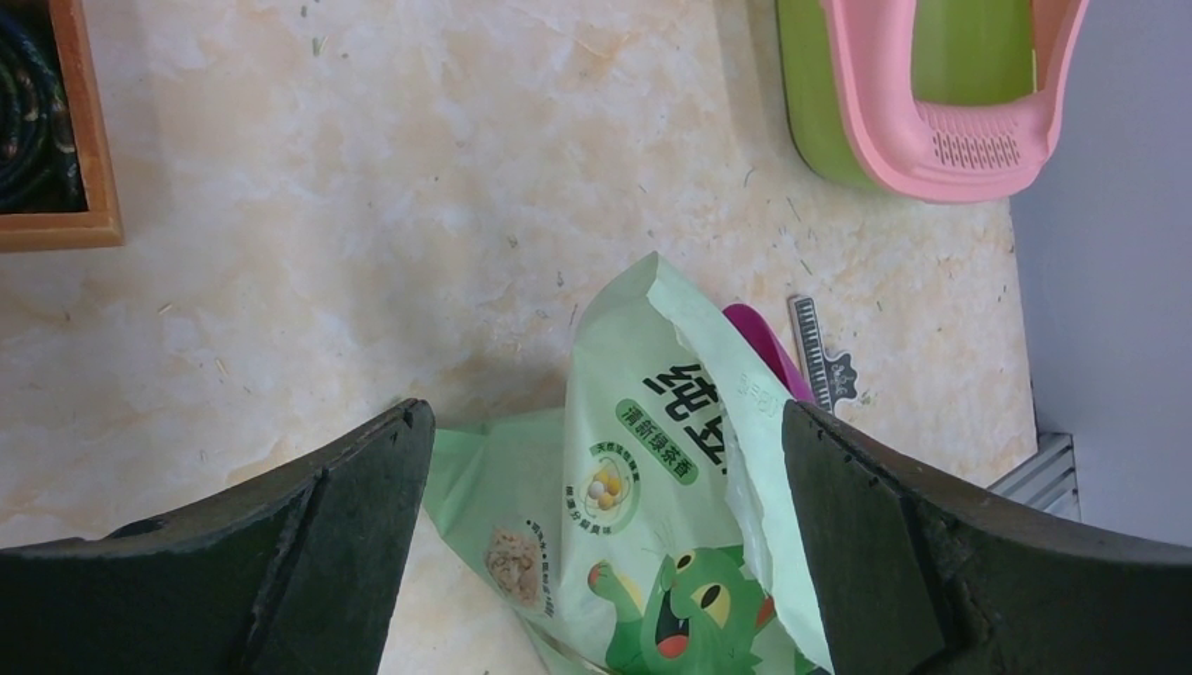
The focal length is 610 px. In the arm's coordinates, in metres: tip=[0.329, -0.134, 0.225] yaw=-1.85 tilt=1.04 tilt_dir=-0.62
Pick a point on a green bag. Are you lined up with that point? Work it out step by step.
Green bag: pixel (577, 506)
Going straight down, the gripper lands at: (411, 397)
Error right in the picture ≈ 0.042 m
Error up in the picture ≈ -0.042 m
Picture right, in the arm's axes = (cos(yaw), sin(yaw)) = (cos(-1.85), sin(-1.85)) = (-0.276, -0.961)
Picture up, in the arm's axes = (-sin(yaw), cos(yaw)) = (0.961, -0.276)
Move = error right × picture right + error up × picture up = 0.042 × (-0.276, -0.961) + (-0.042) × (0.961, -0.276) = (-0.052, -0.029) m
New position = tip + move = (0.329, -0.134) + (-0.052, -0.029) = (0.277, -0.163) m
Length of the move = √((-0.052)² + (-0.029)²) = 0.060 m
Lined up (within 0.02 m)? 0.060 ≥ 0.02, so no
